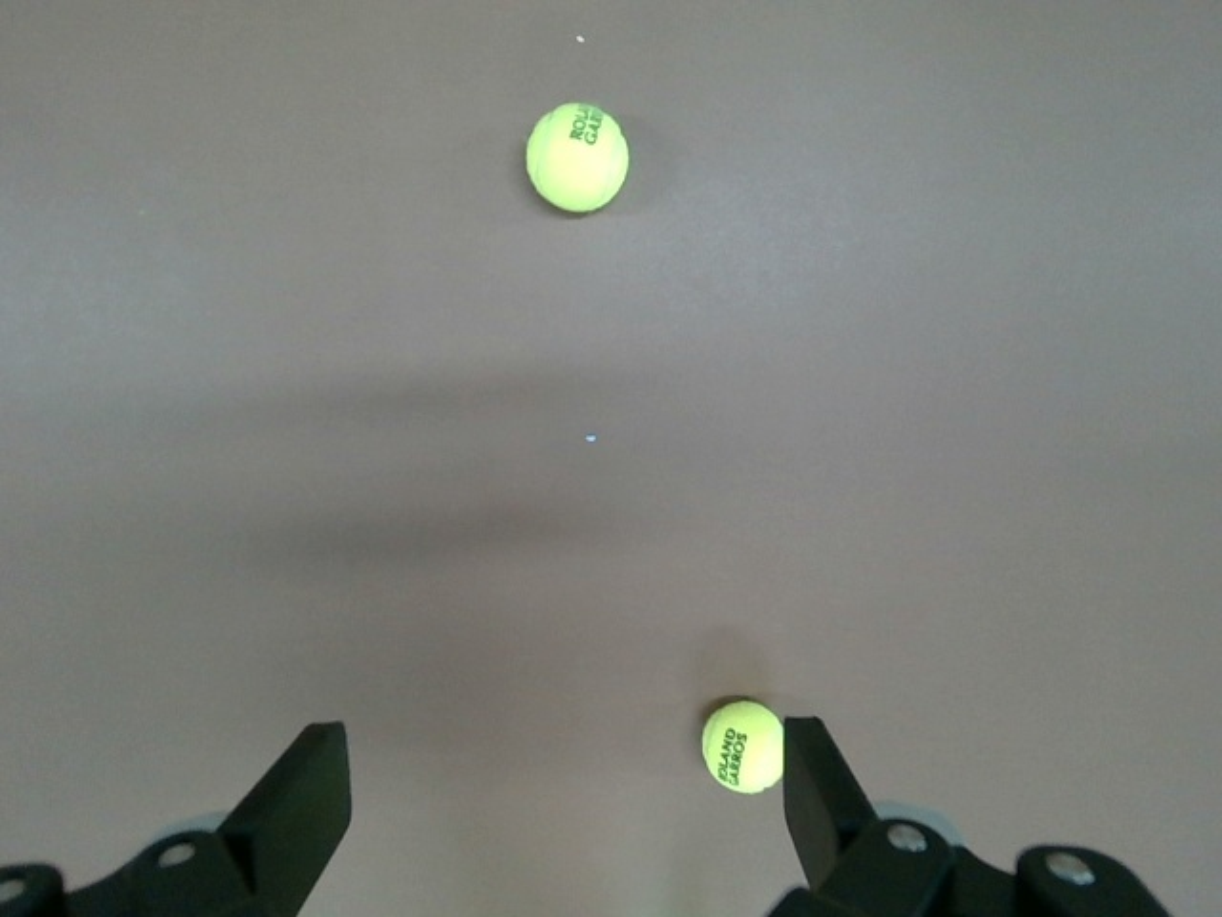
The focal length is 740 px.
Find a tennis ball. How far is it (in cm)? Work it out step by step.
Pixel: (575, 148)
Edges: (577, 104), (577, 211)
Span in the image = 211 - 104 = 107 px
True span ≈ 6.6 cm
Depth = focal length × true span / span in the image = 740 × 6.6 / 107 = 45.6 cm
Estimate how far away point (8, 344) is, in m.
0.548
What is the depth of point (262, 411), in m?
0.562
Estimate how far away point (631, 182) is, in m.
0.531
